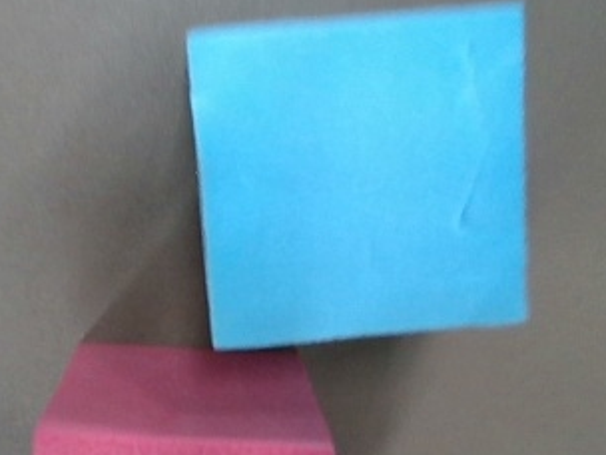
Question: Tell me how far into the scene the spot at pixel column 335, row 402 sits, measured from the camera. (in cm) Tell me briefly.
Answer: Roughly 21.3 cm from the viewpoint.

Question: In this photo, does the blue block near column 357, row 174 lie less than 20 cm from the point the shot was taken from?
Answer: yes

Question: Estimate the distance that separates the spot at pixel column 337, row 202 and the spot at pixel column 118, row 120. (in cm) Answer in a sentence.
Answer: It's about 7.6 cm.

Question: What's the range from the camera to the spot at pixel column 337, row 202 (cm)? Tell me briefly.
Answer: 14.4 cm from the camera.

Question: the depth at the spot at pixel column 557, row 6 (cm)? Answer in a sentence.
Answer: The camera is 20.3 cm from the spot at pixel column 557, row 6.

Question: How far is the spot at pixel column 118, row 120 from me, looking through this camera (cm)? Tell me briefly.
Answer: 19.2 cm or so.

